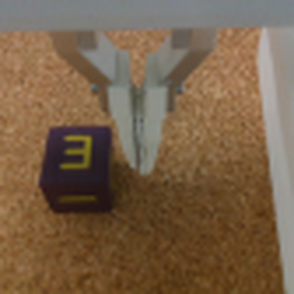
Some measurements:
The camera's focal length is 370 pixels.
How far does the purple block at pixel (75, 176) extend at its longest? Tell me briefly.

4.5 centimeters.

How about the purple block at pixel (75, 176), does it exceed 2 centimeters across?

yep

